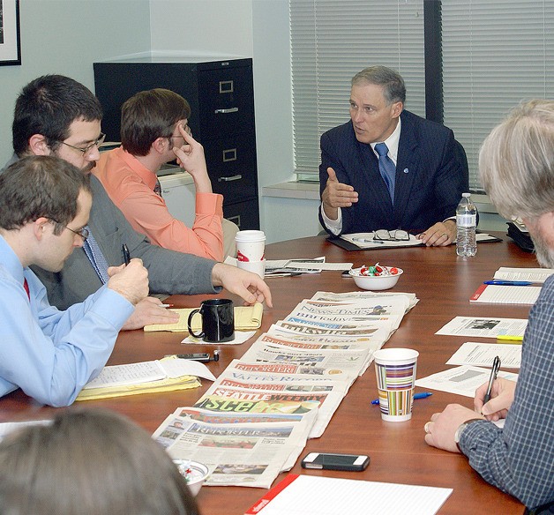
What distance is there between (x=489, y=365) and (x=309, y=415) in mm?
514

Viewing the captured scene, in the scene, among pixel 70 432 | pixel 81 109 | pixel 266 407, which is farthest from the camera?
pixel 81 109

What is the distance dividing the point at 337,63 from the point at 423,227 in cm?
177

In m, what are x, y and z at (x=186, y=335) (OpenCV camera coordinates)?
(-0.24, 0.20, 2.39)

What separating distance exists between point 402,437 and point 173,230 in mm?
1823

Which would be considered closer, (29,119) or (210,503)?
(210,503)

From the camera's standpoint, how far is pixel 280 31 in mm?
5348

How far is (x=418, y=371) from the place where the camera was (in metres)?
2.01

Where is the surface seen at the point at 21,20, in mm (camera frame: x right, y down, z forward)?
(-1288, -1195, 4605)

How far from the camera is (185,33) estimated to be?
5.32 metres

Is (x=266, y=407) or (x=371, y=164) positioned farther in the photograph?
(x=371, y=164)

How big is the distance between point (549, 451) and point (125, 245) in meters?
1.58

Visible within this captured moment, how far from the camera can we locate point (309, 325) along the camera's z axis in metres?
2.38

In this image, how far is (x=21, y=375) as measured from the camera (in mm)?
1836

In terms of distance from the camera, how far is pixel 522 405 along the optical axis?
4.70ft

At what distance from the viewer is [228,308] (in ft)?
7.49

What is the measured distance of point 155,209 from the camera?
11.0ft

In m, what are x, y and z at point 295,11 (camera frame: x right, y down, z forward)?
(0.11, -1.45, 5.41)

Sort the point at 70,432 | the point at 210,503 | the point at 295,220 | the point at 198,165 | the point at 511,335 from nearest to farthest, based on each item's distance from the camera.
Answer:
the point at 70,432 → the point at 210,503 → the point at 511,335 → the point at 198,165 → the point at 295,220

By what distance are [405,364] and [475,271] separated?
1348 mm

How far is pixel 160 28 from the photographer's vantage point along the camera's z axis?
540 centimetres

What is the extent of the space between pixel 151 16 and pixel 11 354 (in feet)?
12.9

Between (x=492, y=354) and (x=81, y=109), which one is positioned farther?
(x=81, y=109)
